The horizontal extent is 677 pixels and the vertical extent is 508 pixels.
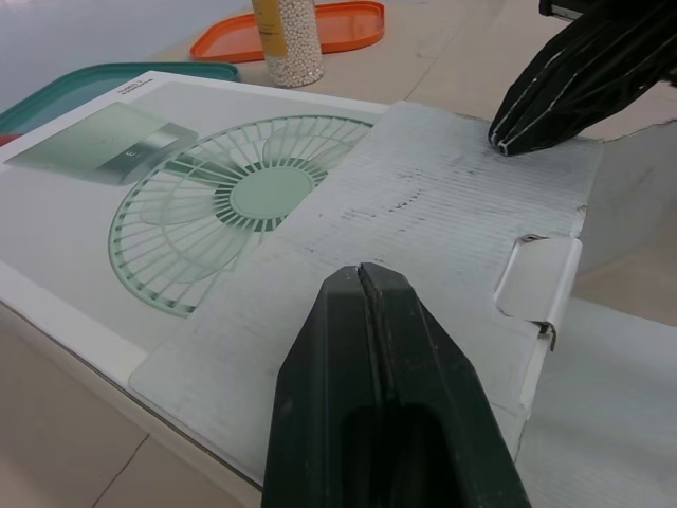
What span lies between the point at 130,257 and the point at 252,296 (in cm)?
4.8

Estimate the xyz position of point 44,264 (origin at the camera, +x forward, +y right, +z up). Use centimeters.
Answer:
(13.5, -9.6, -0.4)

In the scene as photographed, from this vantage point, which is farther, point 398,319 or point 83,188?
point 83,188

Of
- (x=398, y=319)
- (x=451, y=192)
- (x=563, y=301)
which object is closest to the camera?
(x=398, y=319)

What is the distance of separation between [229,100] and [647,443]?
0.763 feet

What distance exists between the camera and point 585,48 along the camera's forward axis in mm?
138

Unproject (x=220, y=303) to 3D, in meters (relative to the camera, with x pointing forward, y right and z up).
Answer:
(0.112, -0.032, -0.014)

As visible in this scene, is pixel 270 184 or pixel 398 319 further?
pixel 270 184

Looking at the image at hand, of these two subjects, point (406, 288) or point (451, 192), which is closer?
point (406, 288)

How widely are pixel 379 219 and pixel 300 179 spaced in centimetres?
3.9

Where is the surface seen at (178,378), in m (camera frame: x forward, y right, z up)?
(0.097, -0.038, -0.030)

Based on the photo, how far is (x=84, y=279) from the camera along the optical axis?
12.7cm

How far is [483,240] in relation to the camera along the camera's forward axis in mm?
120

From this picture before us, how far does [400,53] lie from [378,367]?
0.458 meters

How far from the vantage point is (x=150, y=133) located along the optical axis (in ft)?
0.635

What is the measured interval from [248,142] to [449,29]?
1.361ft

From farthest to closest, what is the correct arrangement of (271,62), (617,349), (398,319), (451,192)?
(271,62) → (617,349) → (451,192) → (398,319)

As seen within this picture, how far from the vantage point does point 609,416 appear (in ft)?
0.517

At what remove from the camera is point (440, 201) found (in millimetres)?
136

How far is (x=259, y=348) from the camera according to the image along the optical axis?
0.330 ft

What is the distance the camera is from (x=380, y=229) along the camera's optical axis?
0.129 meters

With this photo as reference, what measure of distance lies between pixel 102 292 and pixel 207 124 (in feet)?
0.334

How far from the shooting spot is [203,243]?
13.4 cm
